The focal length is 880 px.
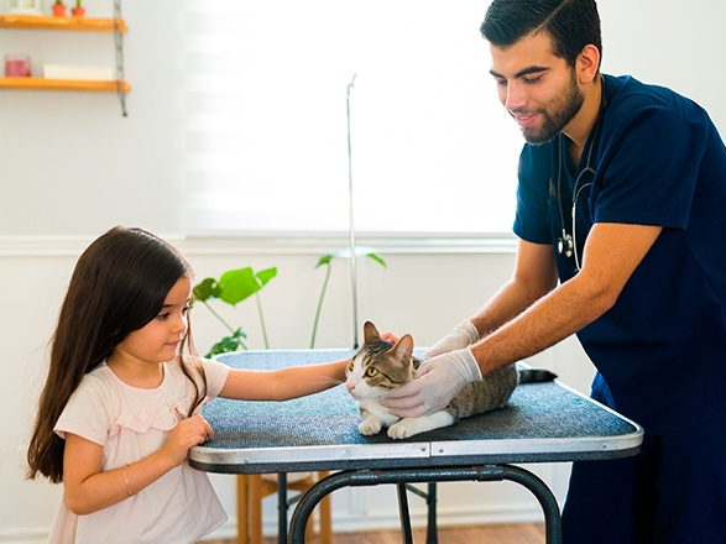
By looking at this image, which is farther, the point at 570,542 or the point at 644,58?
the point at 644,58

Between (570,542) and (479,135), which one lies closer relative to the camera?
(570,542)

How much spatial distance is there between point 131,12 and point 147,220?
67cm

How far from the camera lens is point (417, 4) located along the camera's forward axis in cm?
302

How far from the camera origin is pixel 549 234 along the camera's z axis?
171 centimetres

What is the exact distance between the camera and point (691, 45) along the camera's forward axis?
3.17 m

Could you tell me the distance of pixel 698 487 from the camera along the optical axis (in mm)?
1368

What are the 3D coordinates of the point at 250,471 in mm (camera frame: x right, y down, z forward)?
(-153, 271, 1195)

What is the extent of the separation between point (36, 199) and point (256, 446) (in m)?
1.91

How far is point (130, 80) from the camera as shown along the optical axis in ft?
9.35

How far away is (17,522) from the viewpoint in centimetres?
289

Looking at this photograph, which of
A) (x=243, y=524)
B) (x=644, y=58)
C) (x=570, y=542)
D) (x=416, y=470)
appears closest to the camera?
(x=416, y=470)

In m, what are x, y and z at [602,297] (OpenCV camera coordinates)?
(0.36, 0.04, 1.33)

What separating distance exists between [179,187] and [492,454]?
1.92 meters

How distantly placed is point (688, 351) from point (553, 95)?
0.46 meters

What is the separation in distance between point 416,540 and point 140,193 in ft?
4.87

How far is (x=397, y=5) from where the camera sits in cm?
300

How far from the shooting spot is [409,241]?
305 cm

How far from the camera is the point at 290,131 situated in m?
2.96

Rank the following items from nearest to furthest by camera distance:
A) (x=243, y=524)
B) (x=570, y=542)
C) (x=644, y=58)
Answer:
(x=570, y=542) → (x=243, y=524) → (x=644, y=58)

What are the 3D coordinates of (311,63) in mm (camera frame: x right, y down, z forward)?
(-174, -698, 2957)

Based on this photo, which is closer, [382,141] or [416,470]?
[416,470]

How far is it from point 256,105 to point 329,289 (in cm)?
66
